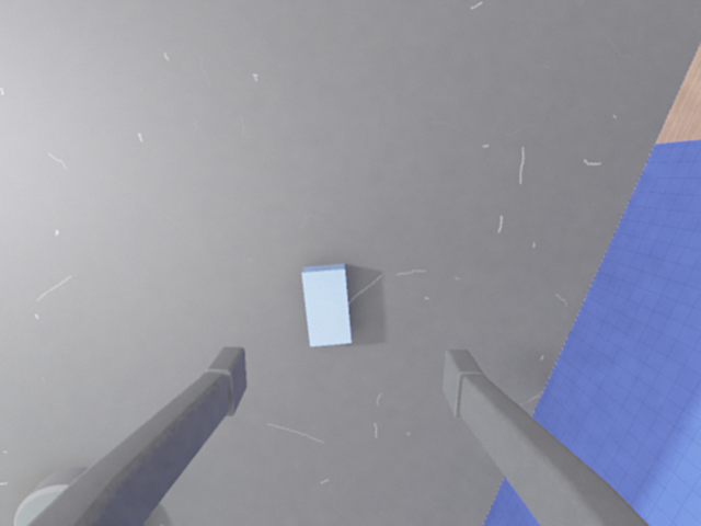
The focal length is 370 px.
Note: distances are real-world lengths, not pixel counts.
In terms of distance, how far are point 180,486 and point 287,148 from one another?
0.282 meters

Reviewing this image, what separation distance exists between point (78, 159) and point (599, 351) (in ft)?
2.548

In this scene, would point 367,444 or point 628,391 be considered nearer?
point 367,444

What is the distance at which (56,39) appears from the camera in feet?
0.727

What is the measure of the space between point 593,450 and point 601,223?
0.539m

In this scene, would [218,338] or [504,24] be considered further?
[218,338]

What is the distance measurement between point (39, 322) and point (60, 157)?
0.120 metres

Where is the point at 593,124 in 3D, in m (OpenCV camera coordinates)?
(0.161, -0.092, 0.243)

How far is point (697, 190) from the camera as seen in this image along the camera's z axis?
0.552 metres

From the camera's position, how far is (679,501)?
467mm

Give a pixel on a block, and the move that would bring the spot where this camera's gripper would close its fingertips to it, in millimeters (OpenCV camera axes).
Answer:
(326, 305), offset (-14, -22, 76)

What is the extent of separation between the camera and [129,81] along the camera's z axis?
0.749 ft

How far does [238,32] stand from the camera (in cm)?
22.4

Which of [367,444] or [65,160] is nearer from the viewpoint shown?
[65,160]

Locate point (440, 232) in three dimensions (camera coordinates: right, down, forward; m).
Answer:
(0.063, -0.021, 0.257)

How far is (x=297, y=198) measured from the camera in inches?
9.77

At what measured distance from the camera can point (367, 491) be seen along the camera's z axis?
1.005 feet

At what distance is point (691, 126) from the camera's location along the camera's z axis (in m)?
0.965
